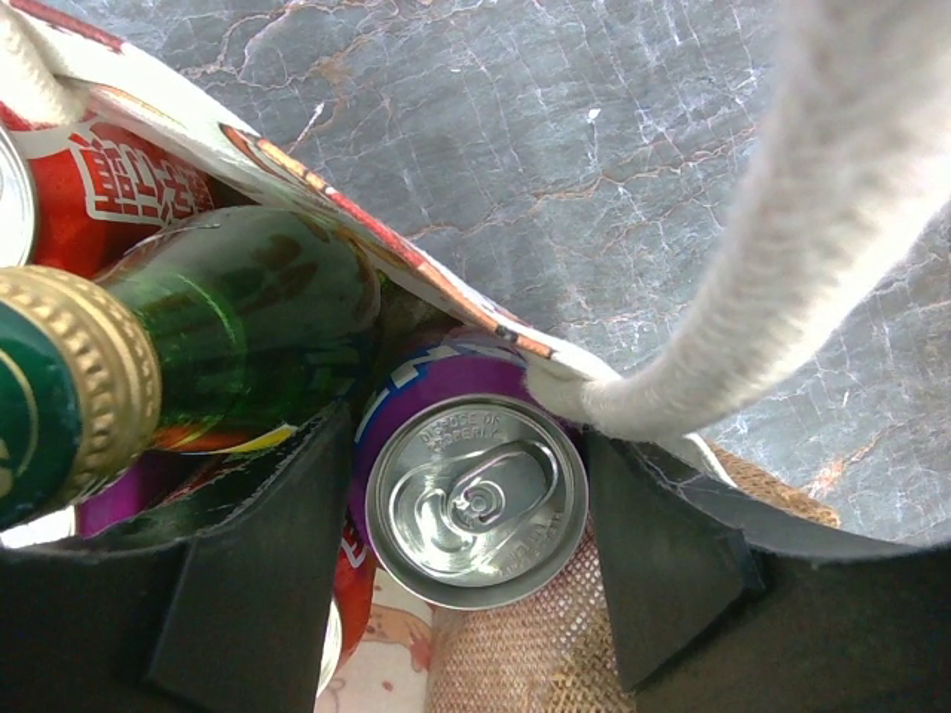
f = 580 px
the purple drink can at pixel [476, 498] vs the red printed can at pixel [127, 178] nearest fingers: The purple drink can
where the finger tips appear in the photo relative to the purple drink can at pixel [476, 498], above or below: Above
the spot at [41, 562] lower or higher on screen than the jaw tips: Lower
